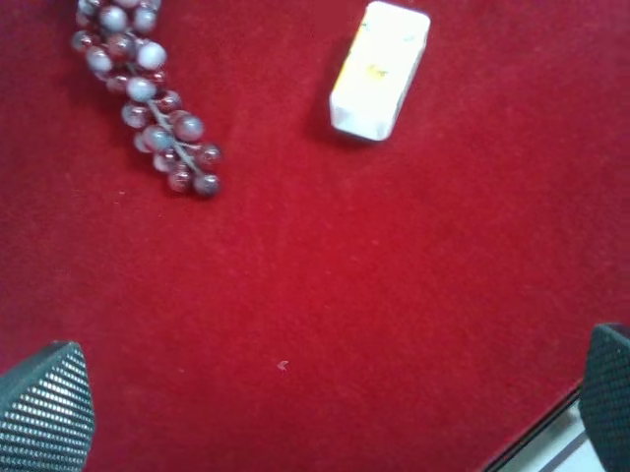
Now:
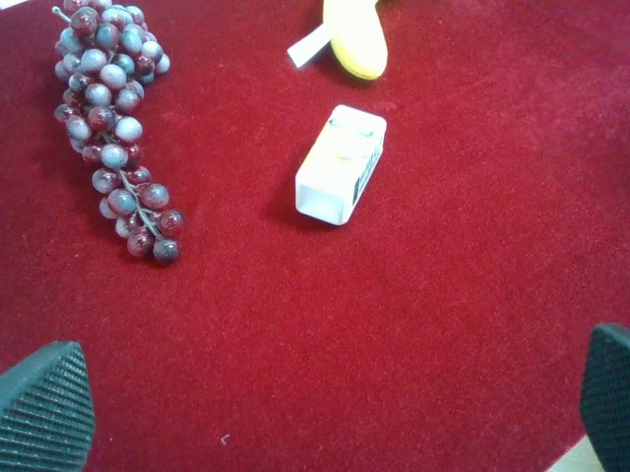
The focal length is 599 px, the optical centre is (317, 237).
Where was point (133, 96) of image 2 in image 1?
[150, 16]
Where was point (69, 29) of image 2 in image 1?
out of view
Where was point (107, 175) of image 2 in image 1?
[137, 109]
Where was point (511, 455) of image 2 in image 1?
[551, 369]
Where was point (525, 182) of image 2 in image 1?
[580, 70]
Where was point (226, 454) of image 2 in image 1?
[287, 379]
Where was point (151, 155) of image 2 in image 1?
[177, 72]
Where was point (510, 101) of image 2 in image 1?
out of view
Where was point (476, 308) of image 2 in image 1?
[522, 222]
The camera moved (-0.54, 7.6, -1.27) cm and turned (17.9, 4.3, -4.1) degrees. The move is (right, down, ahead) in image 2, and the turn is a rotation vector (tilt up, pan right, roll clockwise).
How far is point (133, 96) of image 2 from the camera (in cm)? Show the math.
Same point in image 1: (150, 16)
Lens distortion: small
With the camera's turn undone = (150, 16) rotated by (-17.9, -4.3, 4.1) degrees = (122, 198)
Shift in y = 198 − 96 = 102 px
Pixels from centre = 198 − 237 = -39 px
Depth = (focal length × move down − pixels from centre × move ahead) ÷ shift = (599 × 7.6 − (-39) × (-1.27)) ÷ 102 = (4552.4 − 49.53) ÷ 102 = 4502.87 ÷ 102 = 44.1 cm
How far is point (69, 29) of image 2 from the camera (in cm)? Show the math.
Same point in image 1: out of view, so can't triangulate
Estimated depth ≈ 46.7 cm
